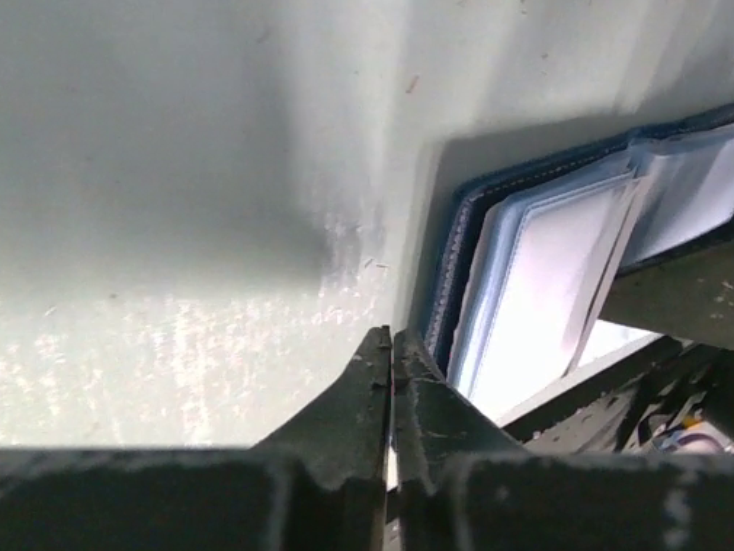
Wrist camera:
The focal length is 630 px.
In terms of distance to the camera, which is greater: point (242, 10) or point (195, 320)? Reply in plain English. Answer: Point (195, 320) is more distant.
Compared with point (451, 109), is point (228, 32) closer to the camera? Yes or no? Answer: Yes
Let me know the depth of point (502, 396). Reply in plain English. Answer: 8.4in.
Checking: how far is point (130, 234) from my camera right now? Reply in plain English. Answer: Somewhere near 4.4in.
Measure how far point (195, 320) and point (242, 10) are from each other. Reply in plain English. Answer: It's about 2.5in.
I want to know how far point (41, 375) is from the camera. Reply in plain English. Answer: That's 4.6in.
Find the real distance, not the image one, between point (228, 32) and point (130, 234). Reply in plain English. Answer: ~1.5in
